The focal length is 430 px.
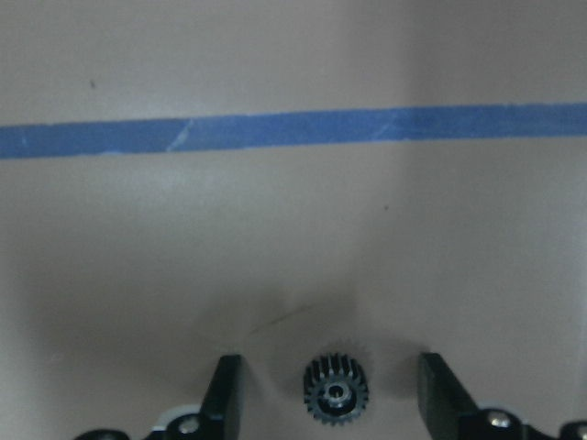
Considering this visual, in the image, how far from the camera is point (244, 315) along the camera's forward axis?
14.5 cm

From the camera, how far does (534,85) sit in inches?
5.05

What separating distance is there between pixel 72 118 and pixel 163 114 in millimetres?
27

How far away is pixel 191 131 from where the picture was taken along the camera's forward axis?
130mm

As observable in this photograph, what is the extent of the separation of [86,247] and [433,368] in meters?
0.120

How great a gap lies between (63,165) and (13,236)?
1.17 inches

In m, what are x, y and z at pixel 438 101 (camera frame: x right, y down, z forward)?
(0.043, -0.037, 0.129)

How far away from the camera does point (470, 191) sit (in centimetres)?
13.6

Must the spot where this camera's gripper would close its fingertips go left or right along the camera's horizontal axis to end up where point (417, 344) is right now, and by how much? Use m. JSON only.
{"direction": "right", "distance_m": 0.030}

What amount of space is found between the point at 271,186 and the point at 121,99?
5.2 cm

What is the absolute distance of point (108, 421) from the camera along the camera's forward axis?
0.506 ft

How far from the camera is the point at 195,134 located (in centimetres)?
13.0

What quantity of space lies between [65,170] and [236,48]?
65 millimetres

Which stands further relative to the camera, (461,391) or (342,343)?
(342,343)

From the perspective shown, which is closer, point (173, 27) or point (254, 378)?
point (173, 27)

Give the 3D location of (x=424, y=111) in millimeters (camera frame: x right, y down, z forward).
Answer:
(39, -34, 130)

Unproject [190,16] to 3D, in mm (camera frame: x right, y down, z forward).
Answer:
(-30, -59, 122)

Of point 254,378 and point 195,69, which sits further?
point 254,378

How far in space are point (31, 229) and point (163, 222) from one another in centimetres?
4.2

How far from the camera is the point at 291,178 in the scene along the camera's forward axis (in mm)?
134

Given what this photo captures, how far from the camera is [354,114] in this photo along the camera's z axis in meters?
0.129

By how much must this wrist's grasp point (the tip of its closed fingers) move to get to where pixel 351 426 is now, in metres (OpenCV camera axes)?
(0.008, 0.018, -0.004)

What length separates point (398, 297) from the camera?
0.473 feet

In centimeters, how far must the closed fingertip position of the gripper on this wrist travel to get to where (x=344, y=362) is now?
1.8
